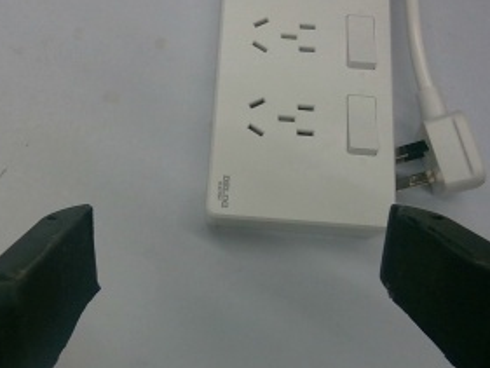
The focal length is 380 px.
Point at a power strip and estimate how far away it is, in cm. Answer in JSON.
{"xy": [302, 163], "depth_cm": 17.6}
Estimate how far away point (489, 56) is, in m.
0.21
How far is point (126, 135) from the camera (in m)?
0.20
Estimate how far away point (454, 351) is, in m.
0.08
